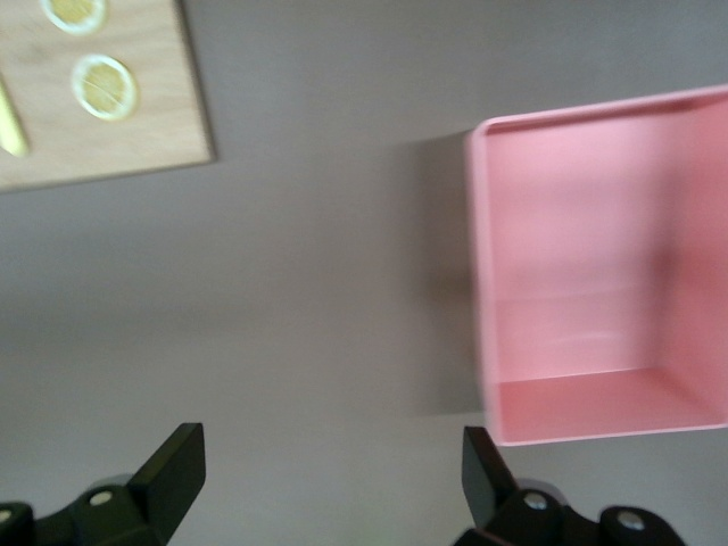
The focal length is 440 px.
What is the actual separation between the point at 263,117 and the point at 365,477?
18.51 inches

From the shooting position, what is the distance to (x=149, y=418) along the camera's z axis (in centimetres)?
57.5

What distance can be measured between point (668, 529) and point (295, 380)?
1.598ft

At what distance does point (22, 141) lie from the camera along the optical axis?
448 mm

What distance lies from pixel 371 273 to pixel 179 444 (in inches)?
14.92

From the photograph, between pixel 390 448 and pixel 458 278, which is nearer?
pixel 458 278

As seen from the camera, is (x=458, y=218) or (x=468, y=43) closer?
(x=468, y=43)

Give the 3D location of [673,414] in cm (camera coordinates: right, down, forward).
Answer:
(31.8, 14.5, 45.2)

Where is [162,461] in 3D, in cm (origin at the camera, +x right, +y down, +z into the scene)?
(-5.7, 5.2, 12.2)

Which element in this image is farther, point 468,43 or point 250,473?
point 250,473

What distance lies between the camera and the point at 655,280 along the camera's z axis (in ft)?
1.609

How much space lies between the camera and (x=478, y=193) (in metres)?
0.406

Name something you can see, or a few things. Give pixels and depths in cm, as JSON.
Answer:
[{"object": "bin", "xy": [592, 262], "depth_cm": 48.6}]

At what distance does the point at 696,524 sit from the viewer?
23.57 inches

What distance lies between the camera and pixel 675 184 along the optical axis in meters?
0.457

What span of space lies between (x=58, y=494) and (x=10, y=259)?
349 mm

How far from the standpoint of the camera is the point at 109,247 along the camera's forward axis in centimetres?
50.2

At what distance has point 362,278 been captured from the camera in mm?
503
